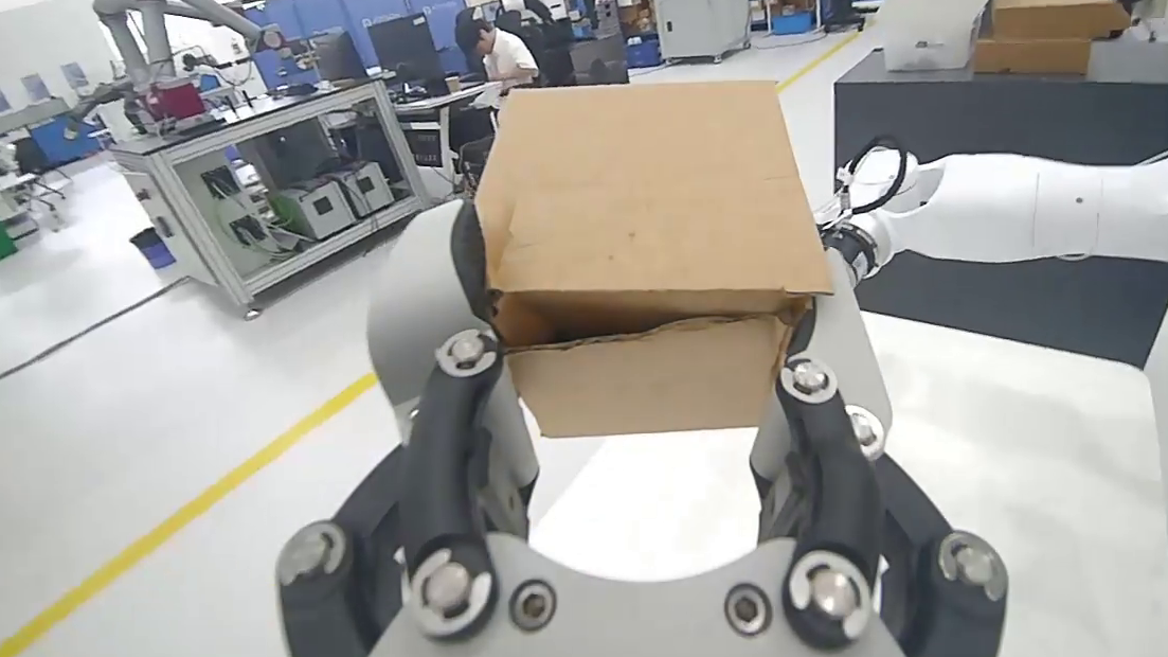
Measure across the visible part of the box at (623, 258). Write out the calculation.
Actual size ≈ 7.2 cm
Edges: (487, 266), (821, 248)
Size in pixels = √((821 − 487)² + (266 − 248)²) = 334 px
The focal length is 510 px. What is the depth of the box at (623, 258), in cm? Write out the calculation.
Depth = focal length × actual size / size in pixels = 510 × 7.2 / 334 = 11.0 cm
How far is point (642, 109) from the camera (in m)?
0.137
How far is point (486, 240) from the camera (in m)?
0.113
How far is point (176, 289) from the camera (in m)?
3.164
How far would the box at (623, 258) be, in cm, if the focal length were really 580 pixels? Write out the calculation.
Depth = focal length × actual size / size in pixels = 580 × 7.2 / 334 = 12.5 cm
